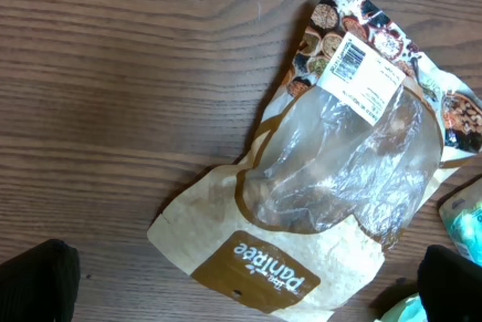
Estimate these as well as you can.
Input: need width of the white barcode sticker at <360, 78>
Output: 1.8 inches.
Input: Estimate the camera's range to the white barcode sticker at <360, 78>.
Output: 8.7 inches.
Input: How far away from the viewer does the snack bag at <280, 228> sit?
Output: 8.8 inches.
